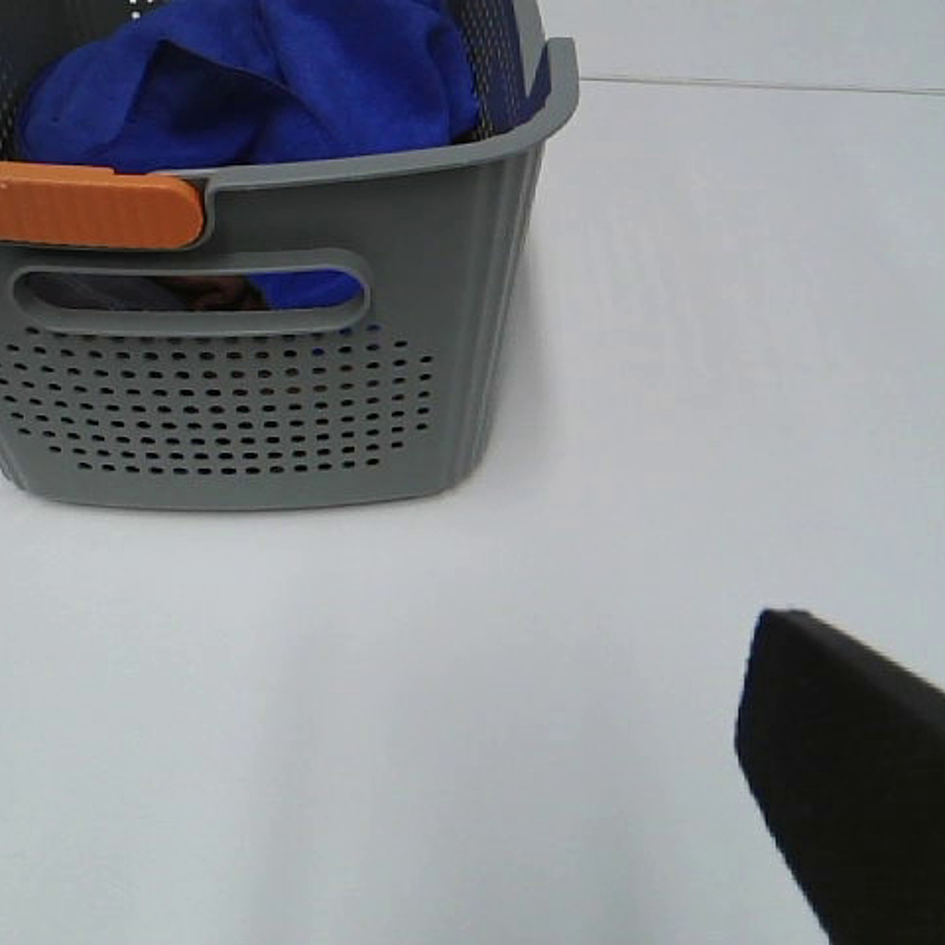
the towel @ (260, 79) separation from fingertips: 16.9 inches
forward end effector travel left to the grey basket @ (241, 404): 10.1 inches
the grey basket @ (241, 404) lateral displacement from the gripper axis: left: 1.6 inches
